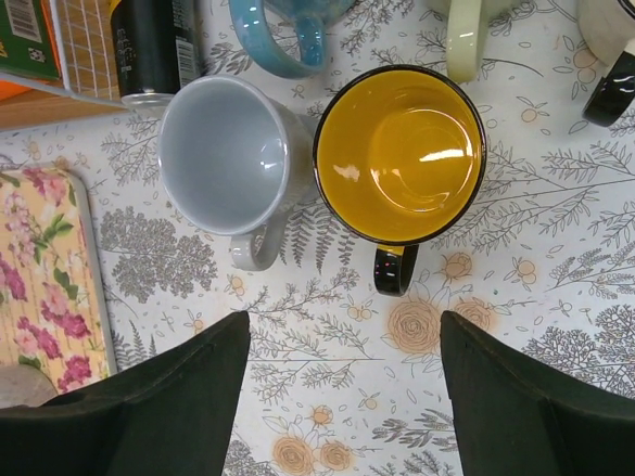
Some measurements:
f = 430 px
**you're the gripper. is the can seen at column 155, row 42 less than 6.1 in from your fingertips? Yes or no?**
no

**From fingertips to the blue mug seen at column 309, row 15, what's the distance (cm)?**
approximately 21.1 cm

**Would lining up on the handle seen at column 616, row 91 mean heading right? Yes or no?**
yes

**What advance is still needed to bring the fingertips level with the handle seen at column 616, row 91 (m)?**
approximately 0.097 m

